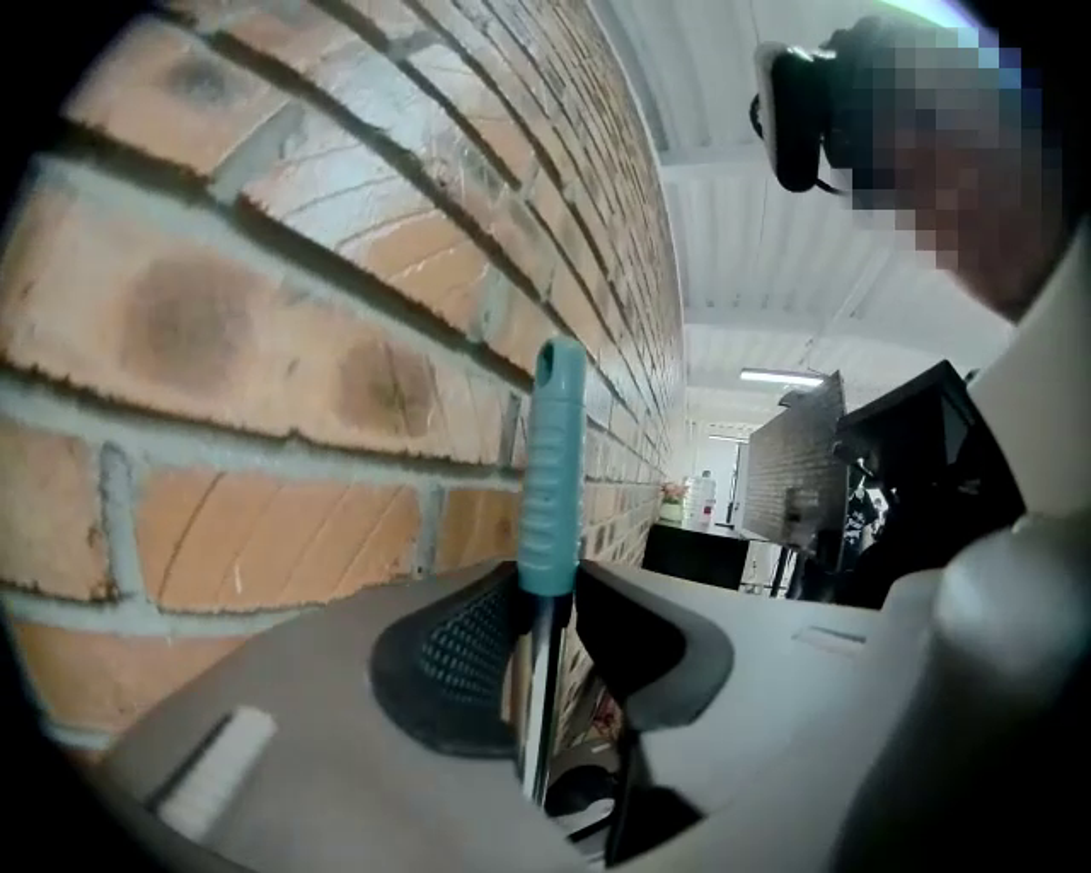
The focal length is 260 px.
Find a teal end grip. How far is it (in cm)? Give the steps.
Position in the image: (551, 459)
Opposite edges: (525, 466), (583, 469)
Size in the image = √((583 - 525)² + (469 - 466)²) = 58 px
Physical size ≈ 2.2 cm
Depth = focal length · physical size / size in the image = 260 · 2.2 / 58 = 9.9 cm
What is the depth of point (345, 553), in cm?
8.3
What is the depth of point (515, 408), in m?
0.169
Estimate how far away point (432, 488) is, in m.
0.119
